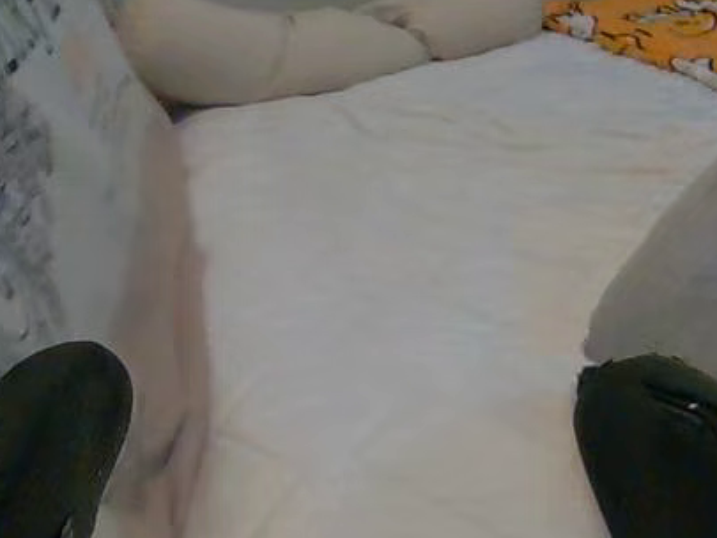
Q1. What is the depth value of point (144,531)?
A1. Around 0.385 m

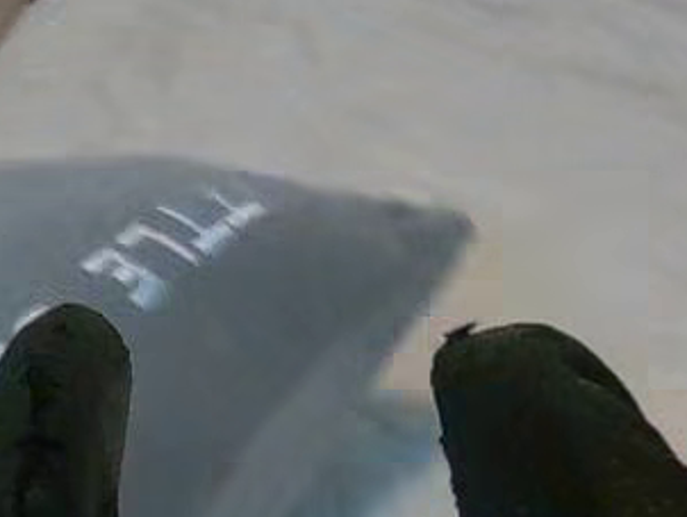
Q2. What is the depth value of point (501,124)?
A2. Around 0.581 m

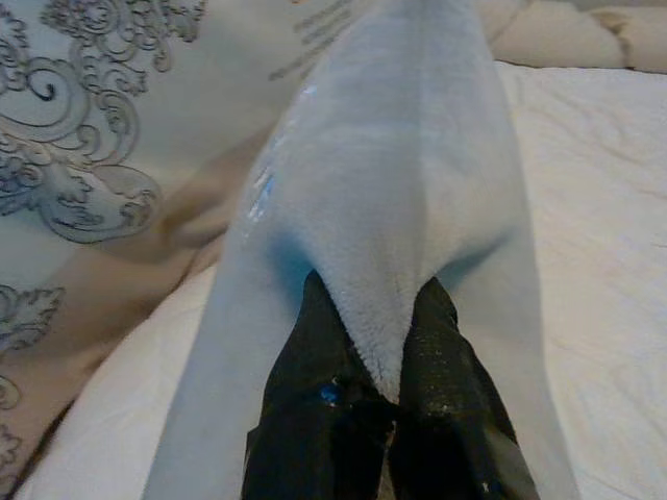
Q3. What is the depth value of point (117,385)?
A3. Around 0.339 m

